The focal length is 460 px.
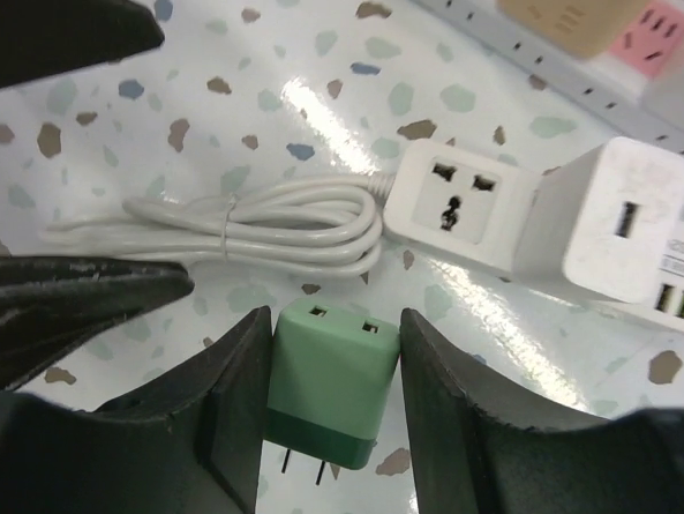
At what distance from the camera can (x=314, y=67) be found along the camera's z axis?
256 millimetres

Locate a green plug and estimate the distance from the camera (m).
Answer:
[329, 386], 0.134 m

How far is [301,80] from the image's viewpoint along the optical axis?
256mm

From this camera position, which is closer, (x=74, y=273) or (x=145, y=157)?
(x=74, y=273)

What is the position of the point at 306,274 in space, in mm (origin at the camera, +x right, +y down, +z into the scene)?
(-17, 8, 219)

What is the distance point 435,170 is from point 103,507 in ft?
0.652

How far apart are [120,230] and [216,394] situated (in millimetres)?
183

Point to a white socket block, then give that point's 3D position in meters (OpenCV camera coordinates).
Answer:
(458, 203), at (0.055, -0.025, 0.215)

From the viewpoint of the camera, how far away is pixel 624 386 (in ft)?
0.757

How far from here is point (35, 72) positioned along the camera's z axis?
0.482 feet

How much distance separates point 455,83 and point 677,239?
13.3 centimetres

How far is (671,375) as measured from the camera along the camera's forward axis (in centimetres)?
22.9

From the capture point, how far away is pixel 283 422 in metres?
0.139

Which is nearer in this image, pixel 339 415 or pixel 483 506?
pixel 483 506

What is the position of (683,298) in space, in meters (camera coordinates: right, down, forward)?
(0.154, 0.019, 0.203)

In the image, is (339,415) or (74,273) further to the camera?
(339,415)

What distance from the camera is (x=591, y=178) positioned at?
0.156m

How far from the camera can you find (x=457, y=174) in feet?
0.707

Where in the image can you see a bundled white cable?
(250,230)

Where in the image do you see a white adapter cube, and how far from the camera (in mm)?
[608,218], 154 mm

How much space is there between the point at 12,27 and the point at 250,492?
147 millimetres
